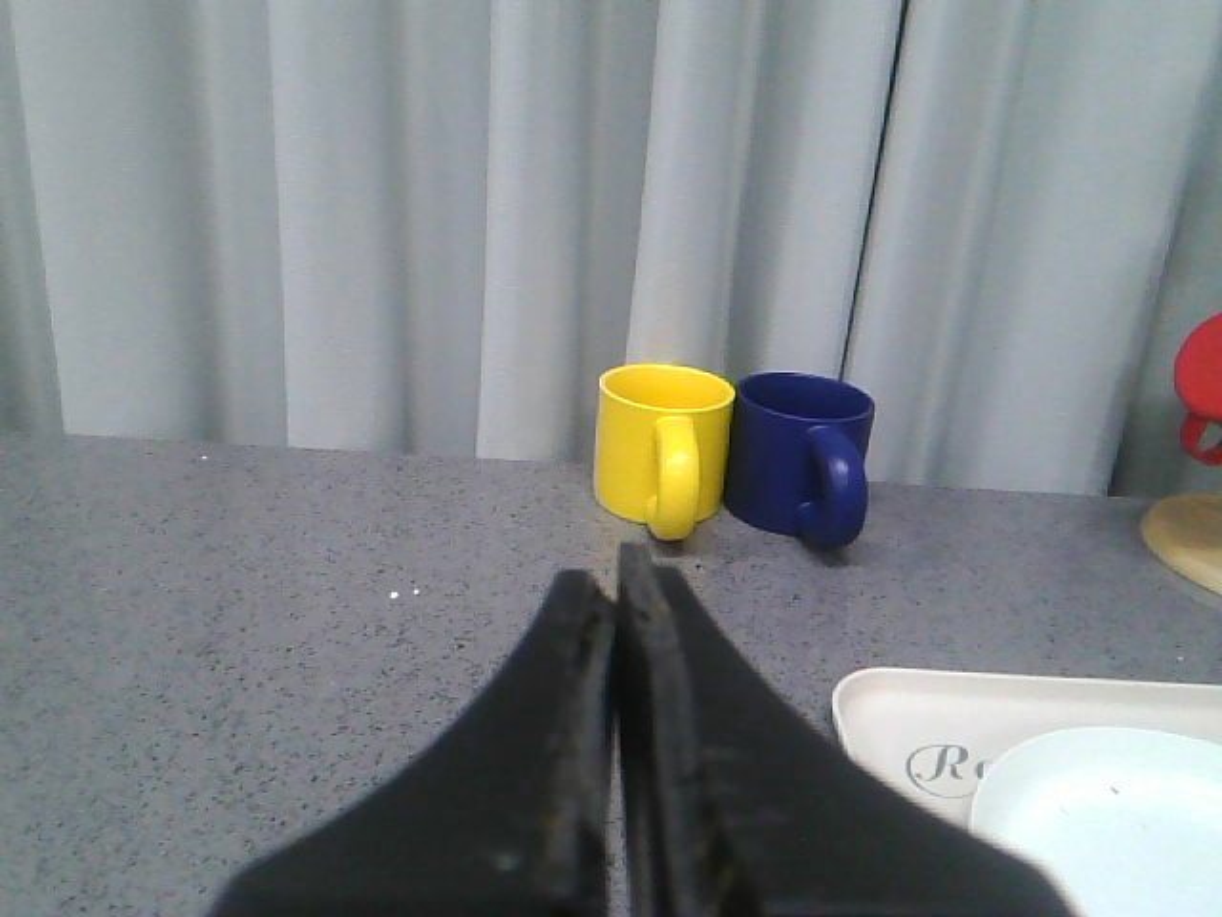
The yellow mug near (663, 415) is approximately 8.4 cm in width.
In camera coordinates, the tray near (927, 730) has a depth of 42.9 cm.
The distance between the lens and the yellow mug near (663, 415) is 57.2 cm.
